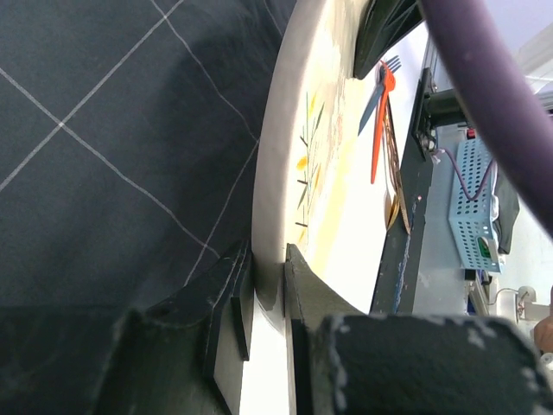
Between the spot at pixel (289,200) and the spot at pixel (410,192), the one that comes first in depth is the spot at pixel (289,200).
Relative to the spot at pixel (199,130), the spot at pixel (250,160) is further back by four centimetres.
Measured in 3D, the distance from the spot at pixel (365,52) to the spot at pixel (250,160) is eleven centimetres.
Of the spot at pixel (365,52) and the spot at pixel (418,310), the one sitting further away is the spot at pixel (418,310).
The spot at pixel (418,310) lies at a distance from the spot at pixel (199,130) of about forty-seven centimetres.
